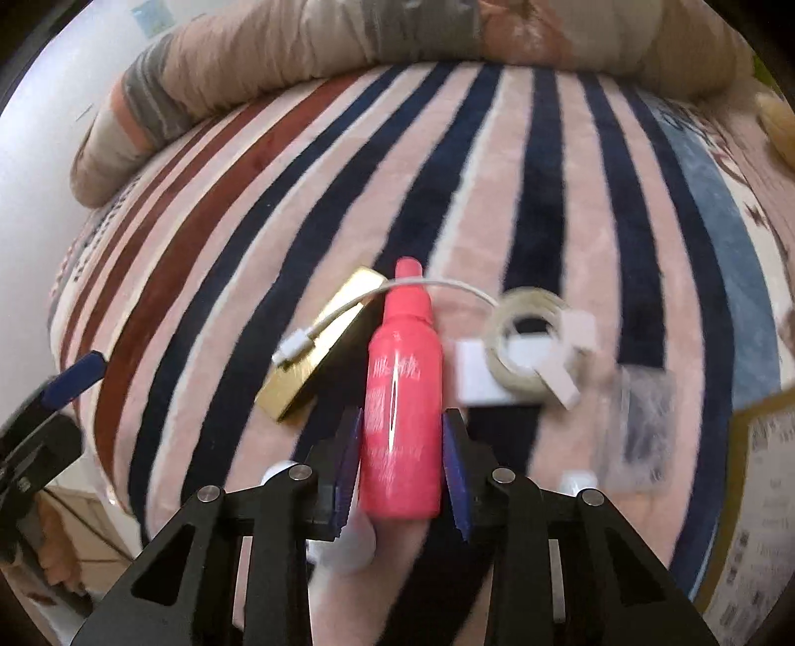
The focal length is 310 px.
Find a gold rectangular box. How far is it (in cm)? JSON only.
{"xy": [318, 358], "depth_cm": 13.8}
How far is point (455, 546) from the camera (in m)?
0.106
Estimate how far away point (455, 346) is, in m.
0.142
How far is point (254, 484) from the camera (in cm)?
13.4
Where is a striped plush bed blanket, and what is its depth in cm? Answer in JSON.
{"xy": [547, 164], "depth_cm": 17.8}
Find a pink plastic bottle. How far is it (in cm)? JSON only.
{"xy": [404, 398], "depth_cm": 11.1}
